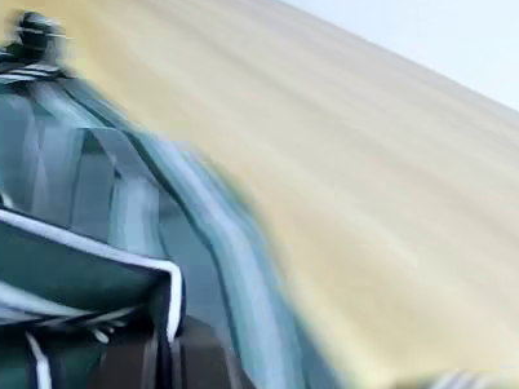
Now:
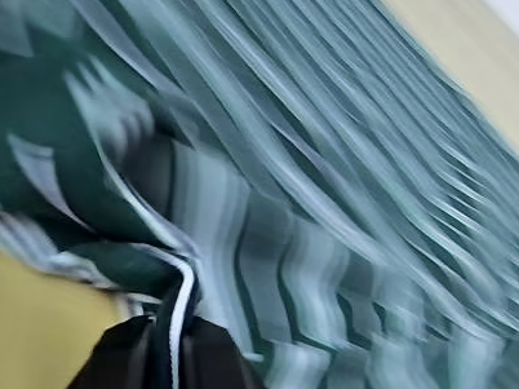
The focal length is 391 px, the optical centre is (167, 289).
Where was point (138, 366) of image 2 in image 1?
on the gripper
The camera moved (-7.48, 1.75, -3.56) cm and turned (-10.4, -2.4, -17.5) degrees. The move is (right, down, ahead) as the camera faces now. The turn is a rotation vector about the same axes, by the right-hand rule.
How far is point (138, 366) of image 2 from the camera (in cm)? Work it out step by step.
Match in image 1: it moves with the camera, so can't triangulate
Depth by eye ~ 7.1 cm
